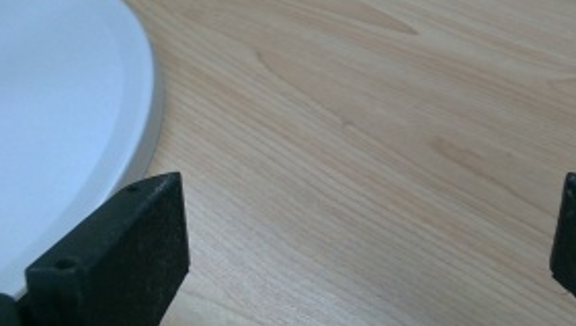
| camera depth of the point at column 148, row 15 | 9.1 inches |
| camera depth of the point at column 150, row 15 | 9.1 inches |
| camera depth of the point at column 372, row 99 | 7.3 inches |
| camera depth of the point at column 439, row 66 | 7.6 inches |
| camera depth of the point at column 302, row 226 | 6.2 inches |
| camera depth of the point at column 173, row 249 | 3.6 inches |
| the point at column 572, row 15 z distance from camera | 8.0 inches |
